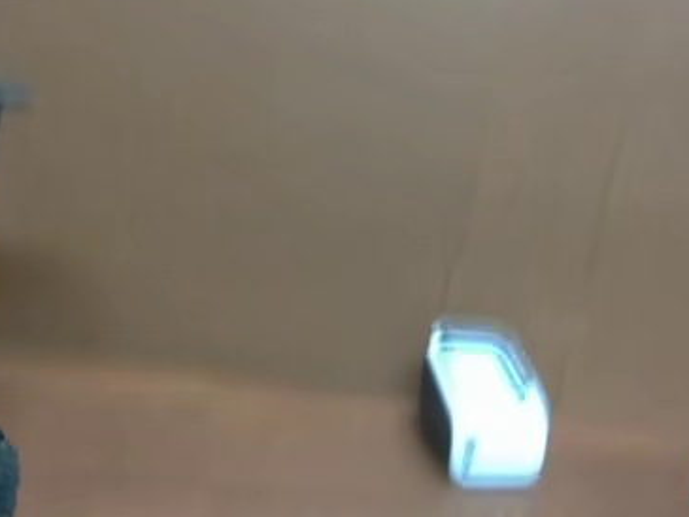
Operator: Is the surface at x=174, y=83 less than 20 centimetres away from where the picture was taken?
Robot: no
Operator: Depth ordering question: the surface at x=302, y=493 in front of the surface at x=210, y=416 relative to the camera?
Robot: yes
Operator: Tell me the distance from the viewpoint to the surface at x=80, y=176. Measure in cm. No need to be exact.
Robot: about 53 centimetres
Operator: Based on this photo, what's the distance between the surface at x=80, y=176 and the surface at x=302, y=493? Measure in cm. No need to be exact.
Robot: about 32 centimetres
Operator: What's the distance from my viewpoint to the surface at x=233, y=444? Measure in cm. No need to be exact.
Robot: about 48 centimetres
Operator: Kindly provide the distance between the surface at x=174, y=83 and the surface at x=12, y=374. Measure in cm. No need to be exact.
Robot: about 29 centimetres
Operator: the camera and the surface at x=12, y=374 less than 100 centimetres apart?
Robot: yes
